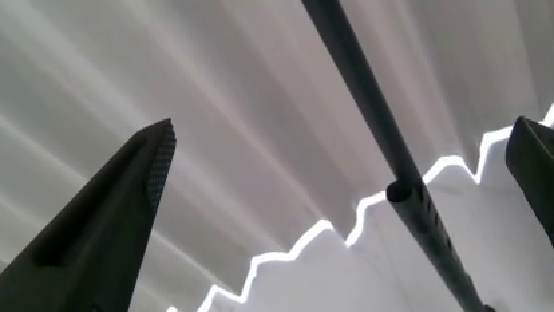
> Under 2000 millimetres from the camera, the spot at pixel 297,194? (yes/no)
yes
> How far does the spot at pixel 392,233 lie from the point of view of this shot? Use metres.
1.201 metres
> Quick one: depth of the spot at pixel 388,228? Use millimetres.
1220 millimetres
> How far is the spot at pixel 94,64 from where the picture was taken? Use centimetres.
87.5 centimetres
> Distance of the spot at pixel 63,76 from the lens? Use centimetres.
88.5 centimetres
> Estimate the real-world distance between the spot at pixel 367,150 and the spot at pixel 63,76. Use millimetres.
726 millimetres
